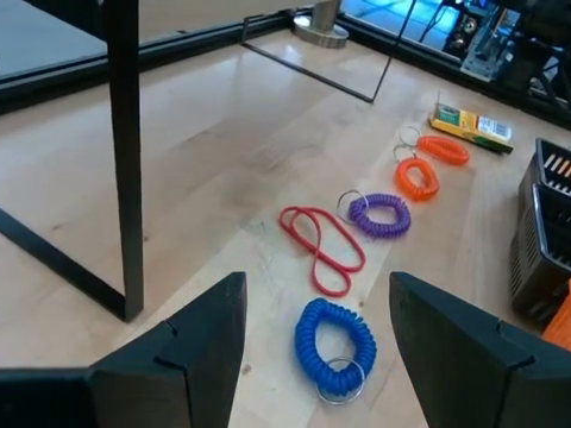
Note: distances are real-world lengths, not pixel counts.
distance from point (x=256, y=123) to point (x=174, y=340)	32.6 cm
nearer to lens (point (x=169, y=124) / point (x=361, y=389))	point (x=361, y=389)
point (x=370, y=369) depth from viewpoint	20.2 cm
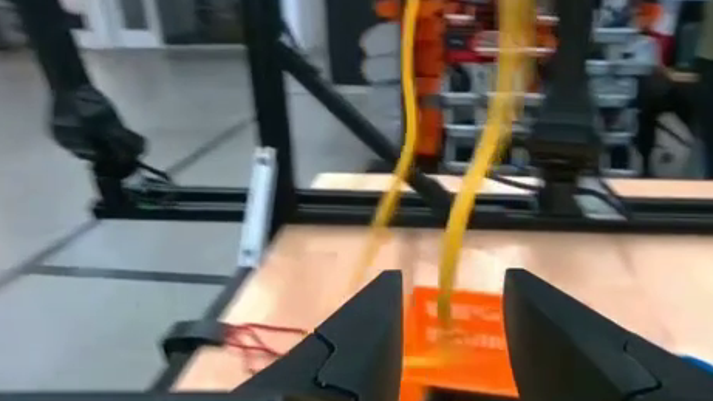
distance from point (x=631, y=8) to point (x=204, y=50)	466.5 cm
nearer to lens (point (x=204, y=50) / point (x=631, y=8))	point (x=631, y=8)
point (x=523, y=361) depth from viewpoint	8.8 cm
